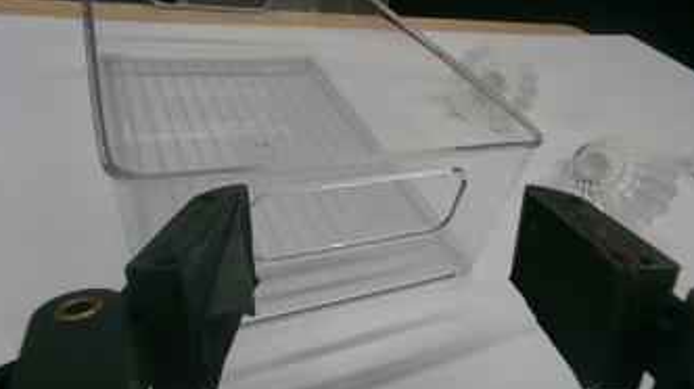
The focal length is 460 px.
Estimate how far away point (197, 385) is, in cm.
8.0
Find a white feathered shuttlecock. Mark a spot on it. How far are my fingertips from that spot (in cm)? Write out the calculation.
Where the fingertips would meet: at (384, 227), depth ≈ 10.8 cm
White feathered shuttlecock: at (623, 170), depth ≈ 28.5 cm
Ahead = object depth - fingertip depth = 28.5 - 10.8 = 17.7 cm
Right of the fingertips ≈ 15.9 cm
Down from the fingertips ≈ -4.4 cm
Straight-line distance = √(ahead² + right² + down²) = √(17.7² + 15.9² + (-4.4)²) = 24.2 cm
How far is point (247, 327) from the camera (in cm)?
18.0
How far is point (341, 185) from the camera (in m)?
0.147
